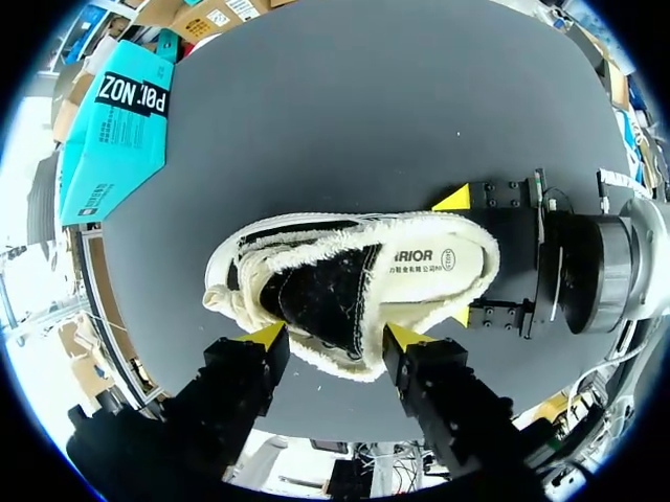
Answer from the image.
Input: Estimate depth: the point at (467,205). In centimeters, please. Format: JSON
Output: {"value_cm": 14.8}
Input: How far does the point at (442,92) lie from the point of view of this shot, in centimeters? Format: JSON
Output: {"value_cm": 16.3}
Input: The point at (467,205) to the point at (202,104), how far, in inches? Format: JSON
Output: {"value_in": 13.1}
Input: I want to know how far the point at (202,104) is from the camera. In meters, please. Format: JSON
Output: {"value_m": 0.214}
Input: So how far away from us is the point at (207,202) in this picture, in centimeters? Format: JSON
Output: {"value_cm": 22.8}
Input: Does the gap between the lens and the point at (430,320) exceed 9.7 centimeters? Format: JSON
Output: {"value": true}
